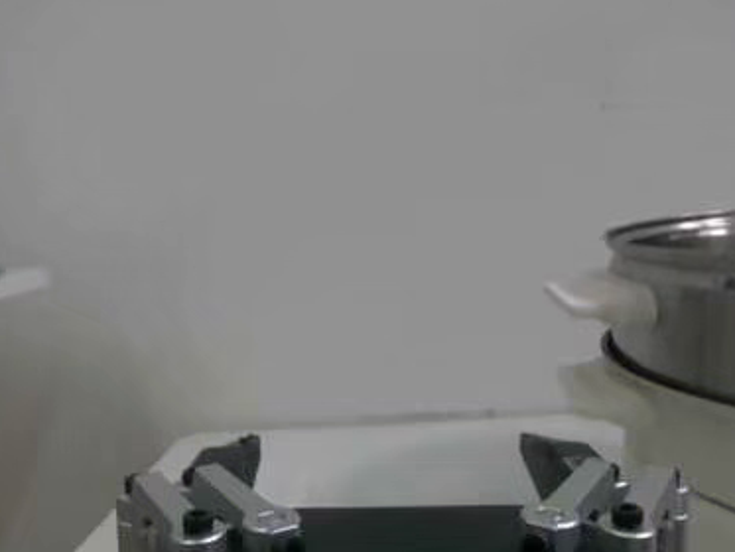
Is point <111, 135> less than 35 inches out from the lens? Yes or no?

Yes.

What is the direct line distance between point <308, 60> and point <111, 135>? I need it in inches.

~9.2 inches.

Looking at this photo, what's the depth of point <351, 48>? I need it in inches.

~26.7 inches.

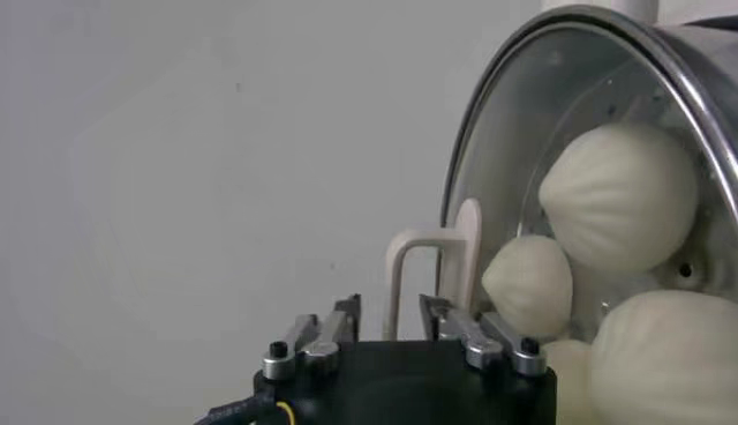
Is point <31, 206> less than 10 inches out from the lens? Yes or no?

No.

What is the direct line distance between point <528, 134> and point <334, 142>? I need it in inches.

~10.9 inches.

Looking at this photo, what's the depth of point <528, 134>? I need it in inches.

~10.5 inches.

